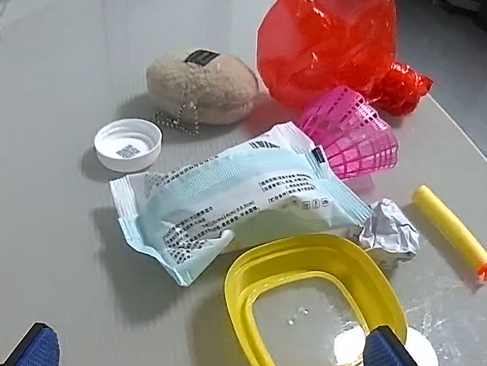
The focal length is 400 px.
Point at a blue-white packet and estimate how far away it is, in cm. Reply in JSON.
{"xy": [271, 186], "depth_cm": 16.6}
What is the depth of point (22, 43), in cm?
36.3
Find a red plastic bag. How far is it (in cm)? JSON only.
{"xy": [329, 32], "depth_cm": 22.7}
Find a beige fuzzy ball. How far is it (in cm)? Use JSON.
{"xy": [213, 83], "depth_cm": 23.3}
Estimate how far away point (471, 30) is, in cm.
304.4
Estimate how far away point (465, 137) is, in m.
0.288
